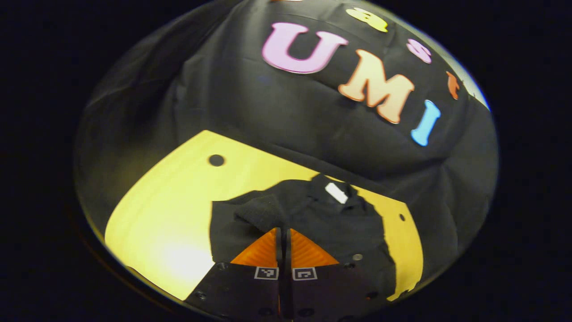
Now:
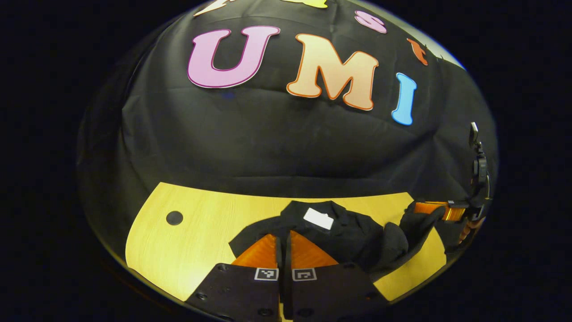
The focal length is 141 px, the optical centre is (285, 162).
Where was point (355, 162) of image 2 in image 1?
[371, 162]
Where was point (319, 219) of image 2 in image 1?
[336, 193]
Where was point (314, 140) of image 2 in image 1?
[346, 134]
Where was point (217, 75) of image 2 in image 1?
[289, 61]
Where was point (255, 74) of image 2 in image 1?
[320, 70]
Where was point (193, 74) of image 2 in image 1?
[267, 53]
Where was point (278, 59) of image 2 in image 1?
[339, 64]
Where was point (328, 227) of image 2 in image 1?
[342, 201]
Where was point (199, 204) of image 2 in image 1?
[241, 155]
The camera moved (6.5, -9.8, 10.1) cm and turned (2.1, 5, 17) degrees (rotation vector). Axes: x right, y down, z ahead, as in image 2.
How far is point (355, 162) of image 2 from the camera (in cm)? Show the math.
Same point in image 1: (371, 162)
Lens distortion: too large to triangulate
Depth ~ 60.8 cm
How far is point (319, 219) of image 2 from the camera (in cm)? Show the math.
Same point in image 1: (336, 193)
Lens distortion: too large to triangulate
Depth ~ 36.6 cm
